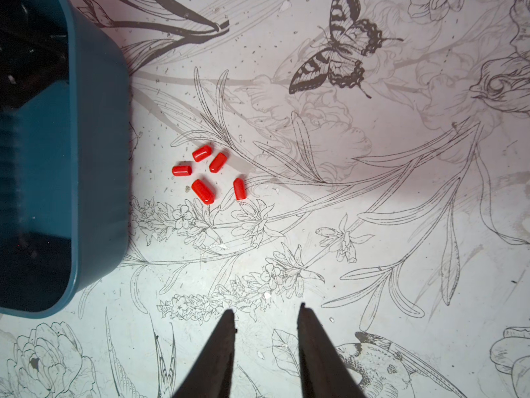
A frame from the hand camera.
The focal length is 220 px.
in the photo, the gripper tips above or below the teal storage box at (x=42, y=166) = below
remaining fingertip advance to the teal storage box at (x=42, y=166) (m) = 0.168
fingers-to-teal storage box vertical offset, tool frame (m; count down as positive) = -0.004
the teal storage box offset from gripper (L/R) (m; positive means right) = -0.249
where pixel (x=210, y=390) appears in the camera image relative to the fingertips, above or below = below
